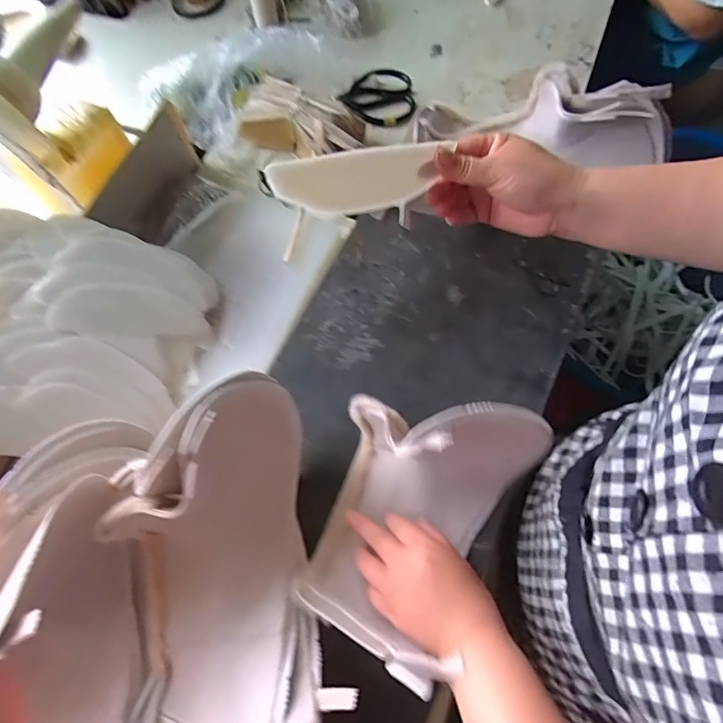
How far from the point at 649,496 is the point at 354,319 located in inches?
14.26

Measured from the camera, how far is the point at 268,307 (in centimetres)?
56.3

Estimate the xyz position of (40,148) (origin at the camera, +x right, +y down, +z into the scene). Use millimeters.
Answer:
(-345, -229, 483)

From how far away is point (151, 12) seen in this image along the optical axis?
74.7 centimetres

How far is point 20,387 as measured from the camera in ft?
1.505

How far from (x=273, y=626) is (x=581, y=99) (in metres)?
0.610

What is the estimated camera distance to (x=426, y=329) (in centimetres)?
52.5

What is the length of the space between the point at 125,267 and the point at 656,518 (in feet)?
1.706

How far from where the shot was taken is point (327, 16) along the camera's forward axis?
0.730m

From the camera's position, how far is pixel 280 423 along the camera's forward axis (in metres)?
0.464

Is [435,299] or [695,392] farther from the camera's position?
[435,299]

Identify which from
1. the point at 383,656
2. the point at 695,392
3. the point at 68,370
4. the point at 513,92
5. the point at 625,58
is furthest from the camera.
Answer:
the point at 625,58

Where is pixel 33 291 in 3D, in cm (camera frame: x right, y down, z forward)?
(-33.8, -7.2, 46.4)

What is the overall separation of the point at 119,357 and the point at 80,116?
0.285 metres

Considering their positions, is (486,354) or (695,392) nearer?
(695,392)

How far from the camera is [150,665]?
0.394m

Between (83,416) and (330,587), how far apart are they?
313 millimetres

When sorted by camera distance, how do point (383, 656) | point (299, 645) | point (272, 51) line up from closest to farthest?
1. point (383, 656)
2. point (299, 645)
3. point (272, 51)

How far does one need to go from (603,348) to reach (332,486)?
574mm

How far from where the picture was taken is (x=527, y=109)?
0.550 metres

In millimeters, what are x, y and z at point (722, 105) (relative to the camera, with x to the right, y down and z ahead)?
(718, -509, 895)

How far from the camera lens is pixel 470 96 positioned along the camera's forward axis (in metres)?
0.691

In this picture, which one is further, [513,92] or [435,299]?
[513,92]
